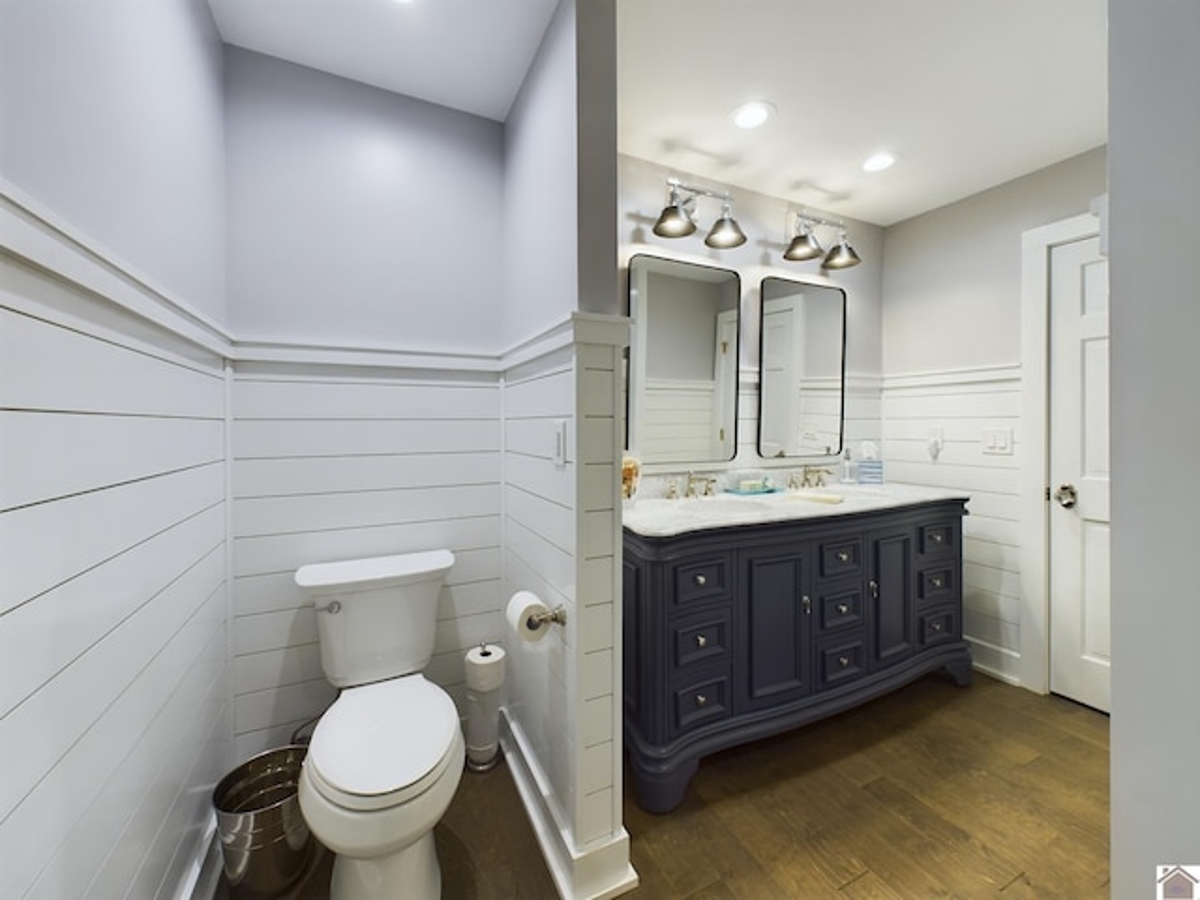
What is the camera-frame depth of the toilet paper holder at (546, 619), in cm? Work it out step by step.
Edges: (525, 622), (565, 617)
Actual size across the line of sight: about 11.3 cm
Size in pixels = sqrt((565 - 525)^2 + (622 - 617)^2) = 40 px
Focal length: about 460 px
Depth = focal length * actual size / size in pixels = 460 * 11.3 / 40 = 129.9 cm
